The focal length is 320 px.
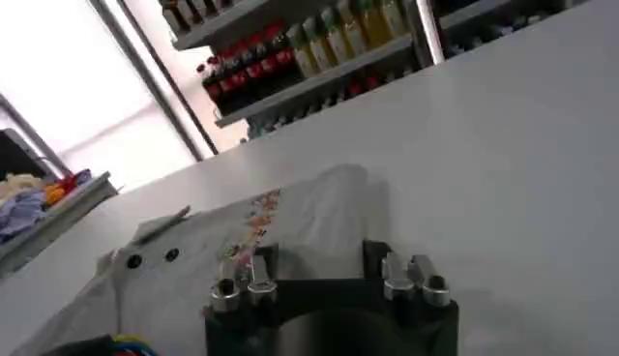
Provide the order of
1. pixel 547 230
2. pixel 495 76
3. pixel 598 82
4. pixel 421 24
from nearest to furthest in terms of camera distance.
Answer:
pixel 547 230
pixel 598 82
pixel 495 76
pixel 421 24

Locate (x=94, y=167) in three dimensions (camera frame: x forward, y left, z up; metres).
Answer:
(2.638, 1.819, 0.135)

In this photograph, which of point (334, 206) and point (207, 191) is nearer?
point (334, 206)

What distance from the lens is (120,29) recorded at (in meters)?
1.956

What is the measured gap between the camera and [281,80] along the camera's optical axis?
1.344 metres

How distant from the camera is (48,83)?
7.472ft

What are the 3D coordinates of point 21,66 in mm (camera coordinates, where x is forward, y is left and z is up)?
(2232, 2048, 827)

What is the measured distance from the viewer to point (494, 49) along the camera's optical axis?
0.456 meters

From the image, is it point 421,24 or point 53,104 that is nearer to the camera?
point 421,24

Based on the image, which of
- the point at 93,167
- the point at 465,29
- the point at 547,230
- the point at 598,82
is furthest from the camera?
the point at 93,167

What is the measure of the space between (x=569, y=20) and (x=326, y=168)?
1.256 feet

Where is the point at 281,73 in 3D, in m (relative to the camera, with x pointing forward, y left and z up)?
(1.328, 0.129, 0.460)

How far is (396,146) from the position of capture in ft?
1.123

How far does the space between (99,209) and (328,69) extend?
3.042 ft

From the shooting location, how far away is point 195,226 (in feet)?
1.237

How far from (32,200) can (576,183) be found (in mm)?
1418

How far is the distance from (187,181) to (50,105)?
256.7cm

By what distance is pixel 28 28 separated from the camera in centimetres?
207.1

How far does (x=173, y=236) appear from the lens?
1.246 feet

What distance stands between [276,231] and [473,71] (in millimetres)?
338

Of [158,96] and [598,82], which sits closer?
[598,82]

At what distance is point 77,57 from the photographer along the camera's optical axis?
2.127m

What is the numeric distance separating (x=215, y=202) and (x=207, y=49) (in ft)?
5.817
